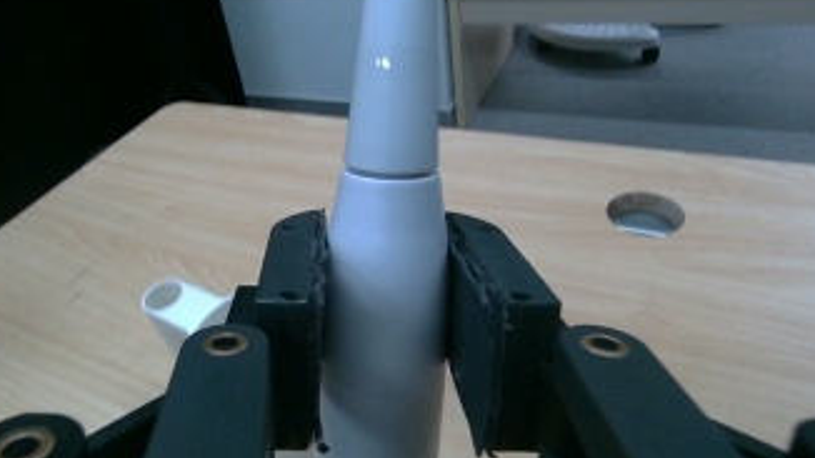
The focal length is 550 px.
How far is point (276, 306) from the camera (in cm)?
7.4
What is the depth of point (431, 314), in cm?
9.3
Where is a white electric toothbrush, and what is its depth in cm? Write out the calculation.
Pixel: (383, 334)
Edges: (334, 220), (444, 226)
Size in pixels = sqrt((444 - 334)^2 + (226 - 220)^2) = 110 px
Physical size: about 1.9 cm
Distance from the camera = focal length * physical size / size in pixels = 550 * 1.9 / 110 = 9.5 cm
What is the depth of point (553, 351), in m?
0.07
